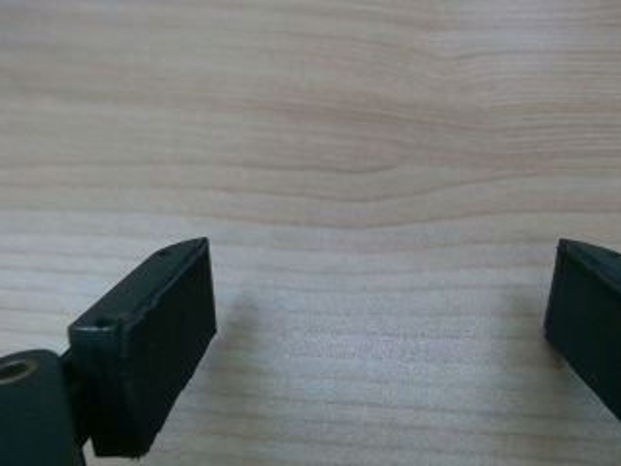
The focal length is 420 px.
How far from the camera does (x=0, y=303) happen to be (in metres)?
0.120

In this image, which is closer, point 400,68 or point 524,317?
point 524,317

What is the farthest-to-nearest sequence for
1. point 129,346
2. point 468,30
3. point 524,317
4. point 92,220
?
point 468,30 > point 92,220 > point 524,317 > point 129,346

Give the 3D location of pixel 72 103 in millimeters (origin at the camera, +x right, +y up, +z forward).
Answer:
(-82, 45, 151)

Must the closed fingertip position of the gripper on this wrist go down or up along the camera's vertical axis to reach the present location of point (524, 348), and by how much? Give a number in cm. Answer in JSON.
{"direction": "down", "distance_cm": 2.2}

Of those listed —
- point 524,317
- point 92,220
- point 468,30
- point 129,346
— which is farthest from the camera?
point 468,30

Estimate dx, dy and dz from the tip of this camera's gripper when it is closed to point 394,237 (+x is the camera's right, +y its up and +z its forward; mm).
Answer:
(6, 5, 6)

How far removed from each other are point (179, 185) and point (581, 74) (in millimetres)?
139

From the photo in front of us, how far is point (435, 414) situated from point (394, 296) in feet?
0.098

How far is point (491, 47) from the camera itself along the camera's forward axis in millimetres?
146

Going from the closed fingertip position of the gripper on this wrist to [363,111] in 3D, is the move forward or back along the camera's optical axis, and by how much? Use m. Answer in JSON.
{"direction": "forward", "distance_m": 0.027}

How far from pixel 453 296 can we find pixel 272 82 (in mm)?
94

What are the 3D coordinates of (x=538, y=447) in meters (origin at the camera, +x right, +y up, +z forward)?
(0.052, -0.049, 0.091)

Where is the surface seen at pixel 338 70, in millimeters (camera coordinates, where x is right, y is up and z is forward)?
(10, 57, 147)

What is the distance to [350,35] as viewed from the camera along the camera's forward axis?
0.508 ft

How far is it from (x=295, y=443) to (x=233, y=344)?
2.8cm

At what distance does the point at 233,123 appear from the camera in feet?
0.463

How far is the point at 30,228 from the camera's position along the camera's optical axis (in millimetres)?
130

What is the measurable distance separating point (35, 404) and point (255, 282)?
0.064 m

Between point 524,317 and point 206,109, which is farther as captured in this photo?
point 206,109

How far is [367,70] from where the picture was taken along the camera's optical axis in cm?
14.6

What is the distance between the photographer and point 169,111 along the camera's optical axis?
0.146 metres

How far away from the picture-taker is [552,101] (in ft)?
0.435

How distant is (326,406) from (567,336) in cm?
5.5

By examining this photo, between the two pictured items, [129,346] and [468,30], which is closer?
[129,346]

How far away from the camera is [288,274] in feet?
0.378

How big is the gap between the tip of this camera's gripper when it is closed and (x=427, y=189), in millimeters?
29
